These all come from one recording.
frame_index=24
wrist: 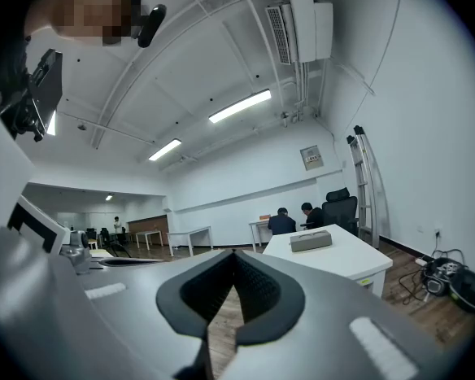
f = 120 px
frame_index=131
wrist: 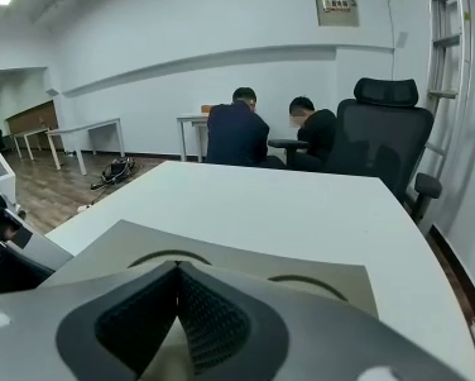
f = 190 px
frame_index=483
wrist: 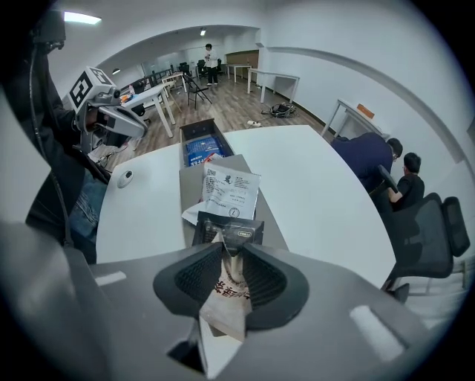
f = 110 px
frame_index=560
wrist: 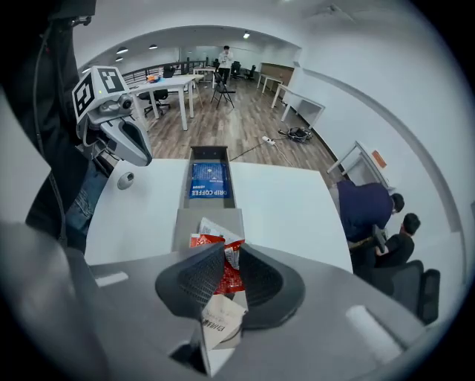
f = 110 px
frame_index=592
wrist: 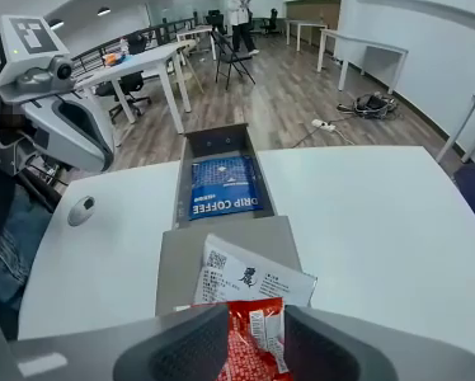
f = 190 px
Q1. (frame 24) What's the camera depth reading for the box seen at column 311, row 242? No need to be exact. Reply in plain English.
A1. I'd say 0.6 meters.

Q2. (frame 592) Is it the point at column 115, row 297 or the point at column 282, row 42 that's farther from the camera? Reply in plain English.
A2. It would be the point at column 282, row 42.

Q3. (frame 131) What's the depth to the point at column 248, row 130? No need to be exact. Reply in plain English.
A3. Maybe 1.2 meters.

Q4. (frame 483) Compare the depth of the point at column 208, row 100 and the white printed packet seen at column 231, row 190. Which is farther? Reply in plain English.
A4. Looks like the point at column 208, row 100.

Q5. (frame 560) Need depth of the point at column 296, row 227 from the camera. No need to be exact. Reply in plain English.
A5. Maybe 0.3 meters.

